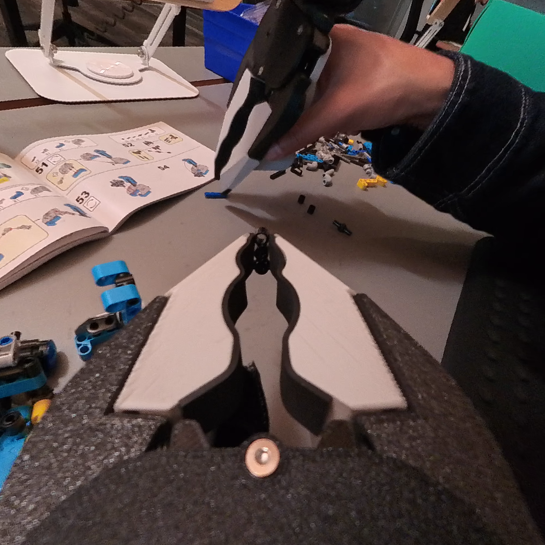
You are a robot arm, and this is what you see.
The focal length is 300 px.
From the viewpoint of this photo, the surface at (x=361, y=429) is 6 centimetres away.
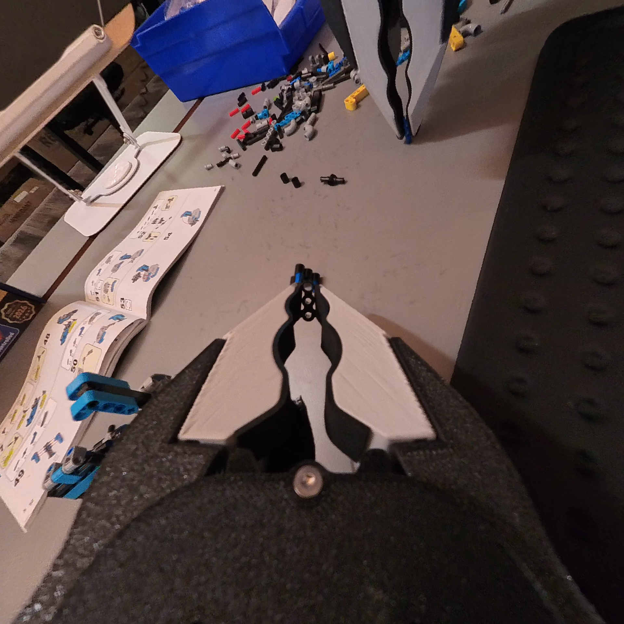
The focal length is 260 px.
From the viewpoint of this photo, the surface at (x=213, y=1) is 33 centimetres away.
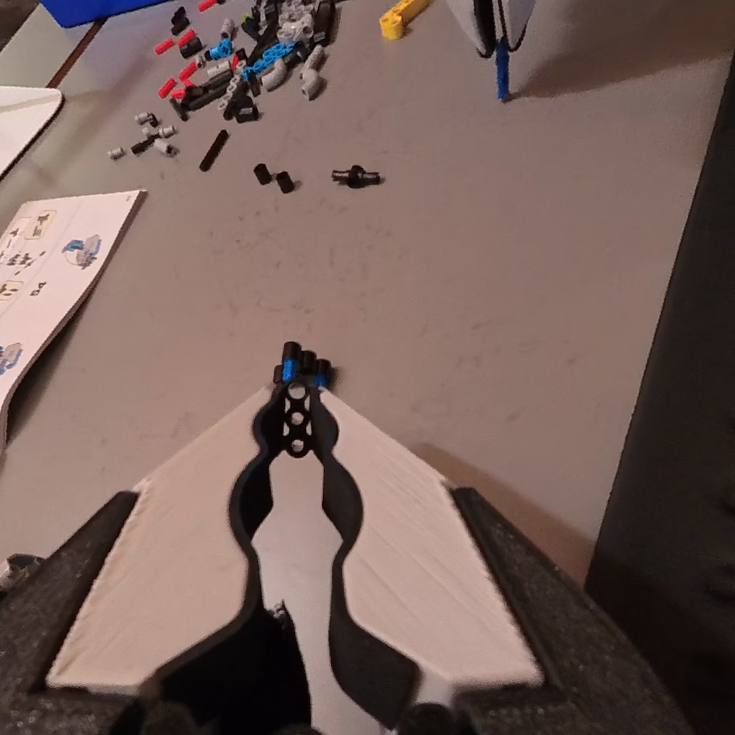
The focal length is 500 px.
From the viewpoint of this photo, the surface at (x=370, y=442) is 11 centimetres away.
